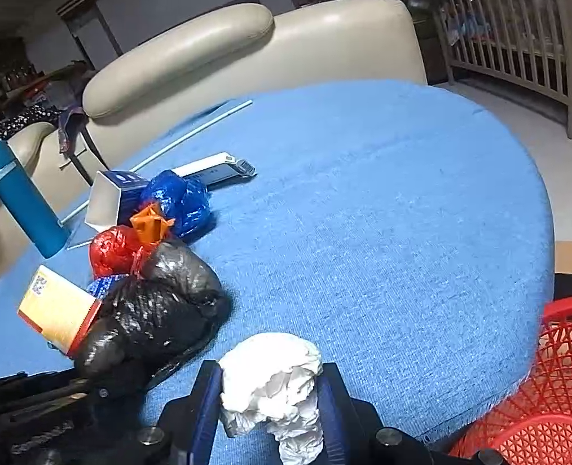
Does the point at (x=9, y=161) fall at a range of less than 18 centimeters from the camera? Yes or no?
No.
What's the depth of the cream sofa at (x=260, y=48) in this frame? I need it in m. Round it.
Around 0.75 meters.
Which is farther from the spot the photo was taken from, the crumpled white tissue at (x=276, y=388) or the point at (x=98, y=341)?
I'd go with the point at (x=98, y=341).
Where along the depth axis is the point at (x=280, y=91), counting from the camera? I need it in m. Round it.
That's 0.77 meters.
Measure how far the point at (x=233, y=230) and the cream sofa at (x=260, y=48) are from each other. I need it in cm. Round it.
My estimate is 62 centimeters.
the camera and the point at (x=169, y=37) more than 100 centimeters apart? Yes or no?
No.
